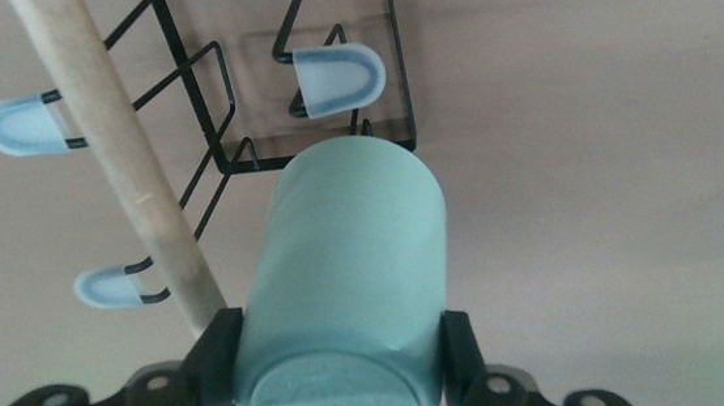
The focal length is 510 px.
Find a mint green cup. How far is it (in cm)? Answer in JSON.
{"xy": [337, 376], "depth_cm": 12.9}
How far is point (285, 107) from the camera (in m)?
0.318
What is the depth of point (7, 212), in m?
0.373
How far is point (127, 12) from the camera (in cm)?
29.0
